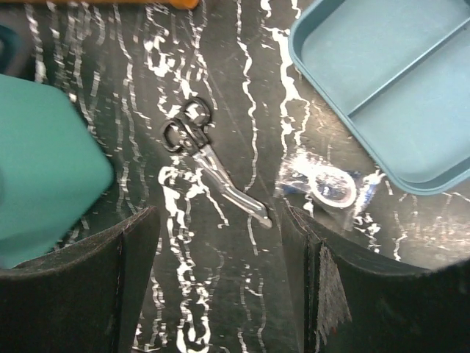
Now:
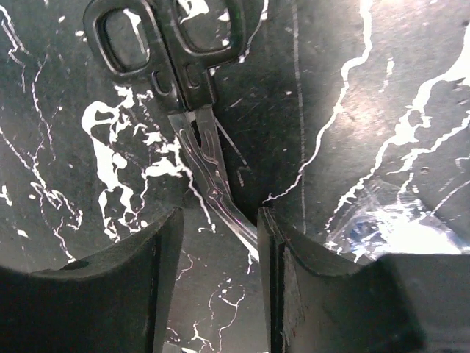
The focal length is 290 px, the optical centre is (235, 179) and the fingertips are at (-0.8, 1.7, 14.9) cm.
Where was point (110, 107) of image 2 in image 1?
[170, 167]
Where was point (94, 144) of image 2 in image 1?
[163, 189]
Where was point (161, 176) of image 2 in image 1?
[195, 196]
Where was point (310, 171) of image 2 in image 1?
[258, 164]
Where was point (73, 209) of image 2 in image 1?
[156, 238]
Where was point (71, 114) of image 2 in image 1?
[155, 177]
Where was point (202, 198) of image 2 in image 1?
[216, 201]
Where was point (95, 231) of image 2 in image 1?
[167, 250]
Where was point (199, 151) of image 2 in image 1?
[210, 167]
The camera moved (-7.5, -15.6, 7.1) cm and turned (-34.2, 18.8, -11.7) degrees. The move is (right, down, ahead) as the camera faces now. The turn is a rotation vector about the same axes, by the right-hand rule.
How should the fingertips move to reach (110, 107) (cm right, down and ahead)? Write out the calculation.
In image 1: (170, 167)
Lens distortion: small
With the camera's turn undone = (170, 167) rotated by (34.2, -18.8, 11.7) degrees = (47, -93)
Disparity in y = -93 - 107 = -200 px
Pixels from centre = -93 - 179 = -272 px
Depth = (focal length × move down - pixels from centre × move ahead) / disparity = (290 × (-15.6) - (-272) × 7.1) / (-200) = (-4524 - (-1931.2)) / (-200) = -2592.8 / (-200) = 13.0 cm
Right of the camera = (x - centre x) × depth / focal length = (110 - 235) × 13.0 / 290 = -5.6 cm
Down from the camera = (y - centre y) × depth / focal length = (107 - 179) × 13.0 / 290 = -3.2 cm
Offset = (right, down, depth) - fingertips = (-5.6, -3.2, 13.0) - (-0.8, 1.7, 14.9) = (-4.8, -4.9, -1.9) cm
Between the fingers? no
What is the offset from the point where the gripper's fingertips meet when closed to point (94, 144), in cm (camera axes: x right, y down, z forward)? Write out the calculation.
In image 1: (163, 189)
Lens distortion: small
With the camera's turn undone = (163, 189) rotated by (34.2, -18.8, 11.7) degrees = (37, -57)
Disparity in y = -57 - 144 = -201 px
Pixels from centre = -57 - 179 = -236 px
Depth = (focal length × move down - pixels from centre × move ahead) / disparity = (290 × (-15.6) - (-236) × 7.1) / (-201) = (-4524 - (-1675.6)) / (-201) = -2848.4 / (-201) = 14.2 cm
Right of the camera = (x - centre x) × depth / focal length = (94 - 235) × 14.2 / 290 = -6.9 cm
Down from the camera = (y - centre y) × depth / focal length = (144 - 179) × 14.2 / 290 = -1.7 cm
Offset = (right, down, depth) - fingertips = (-6.9, -1.7, 14.2) - (-0.8, 1.7, 14.9) = (-6.1, -3.4, -0.7) cm
Between the fingers? no
